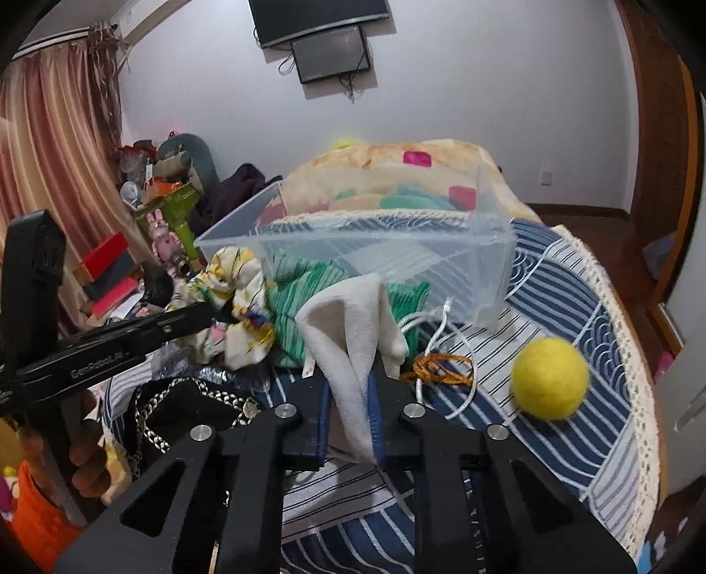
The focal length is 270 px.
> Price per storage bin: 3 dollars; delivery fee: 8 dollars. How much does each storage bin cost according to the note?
Each storage bin costs 3 dollars.
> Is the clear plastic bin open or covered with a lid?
The clear plastic bin is open, with no lid on it.
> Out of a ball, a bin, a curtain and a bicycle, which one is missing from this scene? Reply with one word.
Bicycle
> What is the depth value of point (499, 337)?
16.7 cm
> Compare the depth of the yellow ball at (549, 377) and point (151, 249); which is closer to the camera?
The yellow ball at (549, 377)
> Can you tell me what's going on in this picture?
A black gripper holds a white cloth over a blue and white patterned cover, with a clear plastic bin, bunched fabrics, cords and a yellow ball nearby in a cluttered room.
